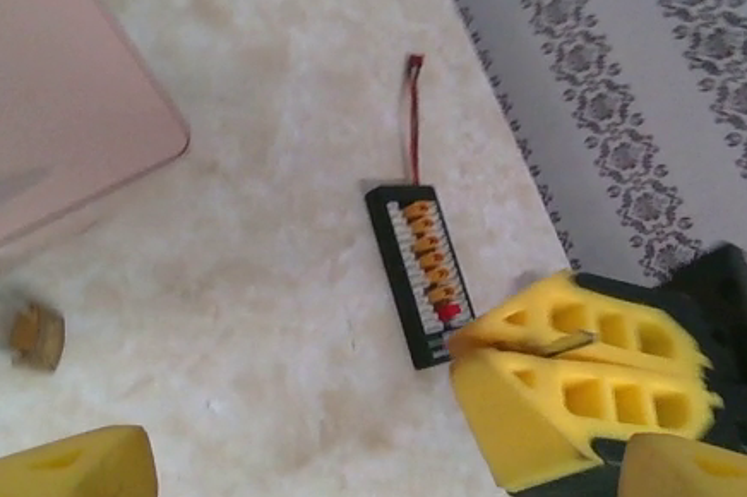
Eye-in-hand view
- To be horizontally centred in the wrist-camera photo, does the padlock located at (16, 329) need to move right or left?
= right
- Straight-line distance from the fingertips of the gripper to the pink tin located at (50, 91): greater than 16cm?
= Yes
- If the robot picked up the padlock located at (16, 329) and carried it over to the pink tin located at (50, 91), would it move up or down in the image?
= up
